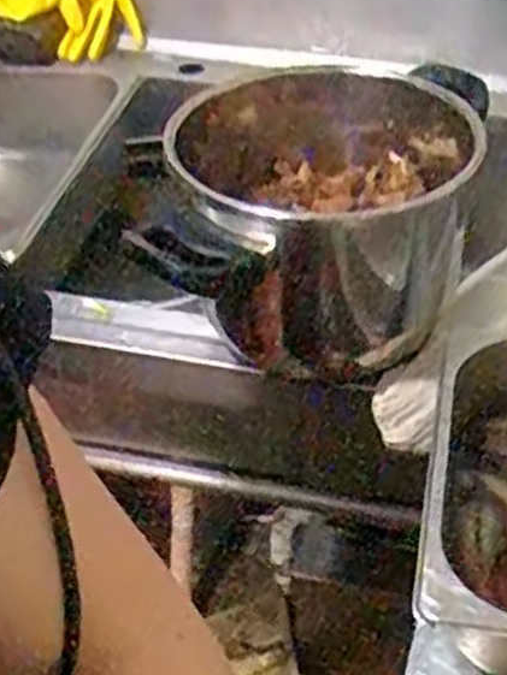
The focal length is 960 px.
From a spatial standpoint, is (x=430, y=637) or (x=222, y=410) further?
(x=222, y=410)

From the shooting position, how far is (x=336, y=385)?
30.83 inches

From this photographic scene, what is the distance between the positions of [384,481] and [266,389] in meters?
0.127

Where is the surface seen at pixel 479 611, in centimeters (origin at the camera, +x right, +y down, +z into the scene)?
(12.5, 15.1, 50.9)

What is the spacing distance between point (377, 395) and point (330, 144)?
0.260 meters

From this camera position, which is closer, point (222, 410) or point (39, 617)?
point (39, 617)

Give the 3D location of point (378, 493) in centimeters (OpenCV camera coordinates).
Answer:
(10.8, 13.5, 81.3)

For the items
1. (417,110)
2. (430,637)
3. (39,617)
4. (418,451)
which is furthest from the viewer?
(417,110)

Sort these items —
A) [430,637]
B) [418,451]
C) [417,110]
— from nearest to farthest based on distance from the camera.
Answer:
[430,637] → [418,451] → [417,110]

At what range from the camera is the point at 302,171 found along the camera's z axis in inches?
33.99

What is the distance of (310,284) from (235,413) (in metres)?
0.149

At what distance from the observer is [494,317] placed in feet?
4.318

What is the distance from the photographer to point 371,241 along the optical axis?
28.99 inches

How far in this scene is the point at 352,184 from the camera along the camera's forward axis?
852mm

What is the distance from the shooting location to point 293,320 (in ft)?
2.594

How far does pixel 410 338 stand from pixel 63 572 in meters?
0.476

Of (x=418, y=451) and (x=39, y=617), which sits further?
(x=418, y=451)

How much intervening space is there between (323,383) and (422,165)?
0.705 ft

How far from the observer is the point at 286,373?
80.2 centimetres

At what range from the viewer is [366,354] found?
2.501ft

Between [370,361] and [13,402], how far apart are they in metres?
0.502

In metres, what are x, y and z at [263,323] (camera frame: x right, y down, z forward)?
(0.009, -0.011, 0.804)

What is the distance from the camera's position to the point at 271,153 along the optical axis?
34.74 inches
